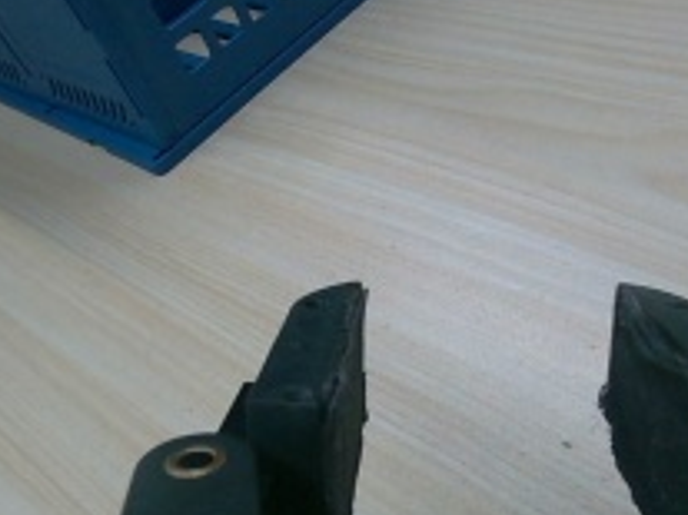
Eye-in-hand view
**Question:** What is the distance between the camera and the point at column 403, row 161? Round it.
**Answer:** That's 24 cm.

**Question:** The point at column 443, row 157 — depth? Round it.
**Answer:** I'd say 24 cm.

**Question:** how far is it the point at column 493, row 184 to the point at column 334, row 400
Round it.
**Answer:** I get 16 cm.

